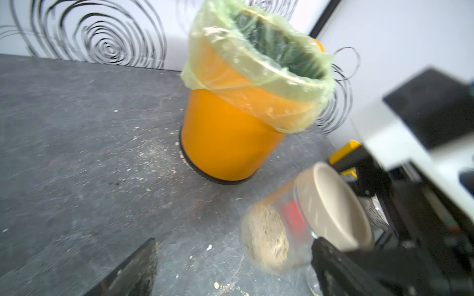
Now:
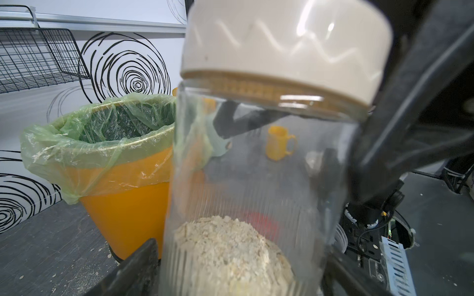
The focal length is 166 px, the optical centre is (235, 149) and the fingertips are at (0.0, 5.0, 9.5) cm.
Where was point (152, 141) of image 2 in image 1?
[303, 88]
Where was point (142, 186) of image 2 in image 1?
[258, 118]
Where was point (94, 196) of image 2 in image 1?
[215, 96]
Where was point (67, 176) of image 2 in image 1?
[213, 65]
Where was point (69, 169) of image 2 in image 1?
[224, 61]
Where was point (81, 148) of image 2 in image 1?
[250, 51]
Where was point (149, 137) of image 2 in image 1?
[302, 81]
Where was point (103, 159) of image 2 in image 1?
[259, 76]
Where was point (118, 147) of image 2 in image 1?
[278, 73]
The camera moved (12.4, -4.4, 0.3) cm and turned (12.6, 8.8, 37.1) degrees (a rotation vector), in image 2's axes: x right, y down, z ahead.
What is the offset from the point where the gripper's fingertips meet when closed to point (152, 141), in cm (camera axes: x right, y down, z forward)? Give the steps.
In image 1: (303, 88)
Lens distortion: small
Without the rotation = (303, 88) rotated by (-12.6, -8.8, -37.1) degrees = (239, 108)
Disparity in x = 239 - 152 = 87 px
Pixels from centre = 239 - 235 = 4 px
Depth = (focal length * move right - pixels from centre * move ahead) / disparity = (166 * 12.4 - 4 * 0.3) / 87 = (2058.4 - 1.2) / 87 = 2057.2 / 87 = 23.6 cm
Right of the camera = (x - centre x) * depth / focal length = (152 - 235) * 23.6 / 166 = -11.8 cm
Down from the camera = (y - centre y) * depth / focal length = (141 - 149) * 23.6 / 166 = -1.1 cm
From the fingertips = (right, down, depth) - fingertips = (-11.8, -1.1, 23.6) - (0.0, 5.0, 9.5) = (-11.8, -6.1, 14.1) cm
Would the fingertips close on that exact spot? no
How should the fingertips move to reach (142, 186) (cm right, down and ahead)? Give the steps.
In image 1: (258, 118)
Lens distortion: small
Without the rotation = (258, 118) rotated by (-12.6, -8.8, -37.1) degrees = (222, 153)
Disparity in x = 222 - 142 = 80 px
Pixels from centre = 222 - 235 = -13 px
Depth = (focal length * move right - pixels from centre * move ahead) / disparity = (166 * 12.4 - (-13) * 0.3) / 80 = (2058.4 - (-3.9)) / 80 = 2062.3 / 80 = 25.8 cm
Right of the camera ~ -14.5 cm
Down from the camera ~ 5.3 cm
From the fingertips = (right, down, depth) - fingertips = (-14.5, 5.3, 25.8) - (0.0, 5.0, 9.5) = (-14.5, 0.3, 16.3) cm
Would the fingertips close on that exact spot? no
